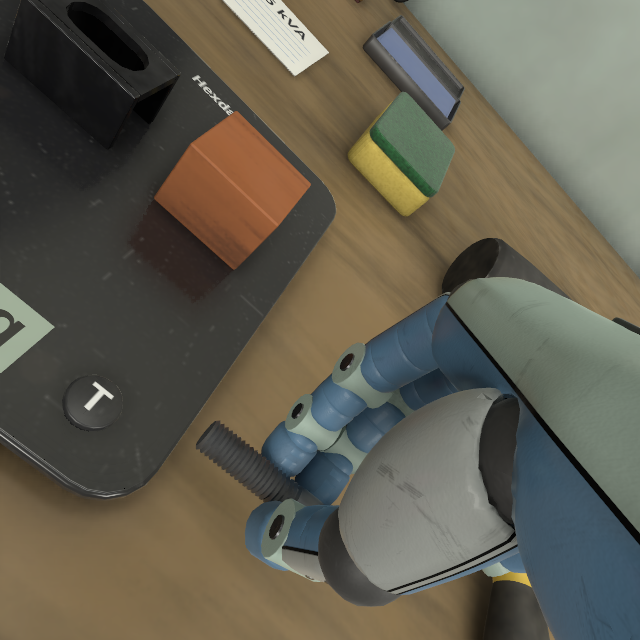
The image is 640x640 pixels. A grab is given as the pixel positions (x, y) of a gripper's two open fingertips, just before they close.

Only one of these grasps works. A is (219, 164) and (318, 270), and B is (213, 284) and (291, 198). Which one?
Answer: B

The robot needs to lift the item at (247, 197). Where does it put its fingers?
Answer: [[164, 147], [279, 256]]

